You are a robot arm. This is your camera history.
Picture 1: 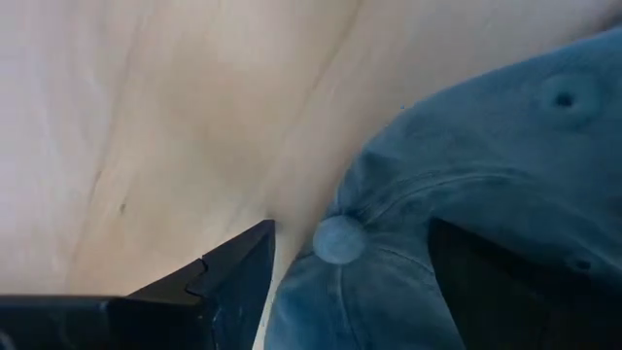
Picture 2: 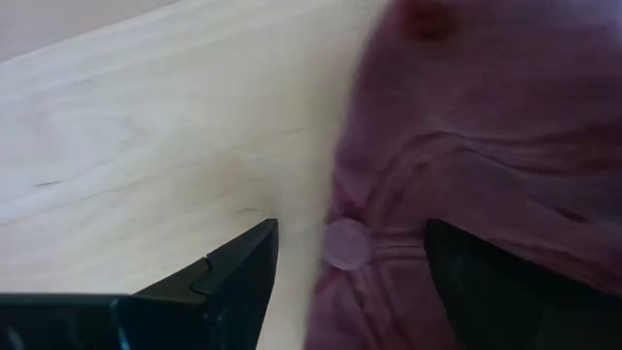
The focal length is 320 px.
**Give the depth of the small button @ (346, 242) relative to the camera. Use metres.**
0.102

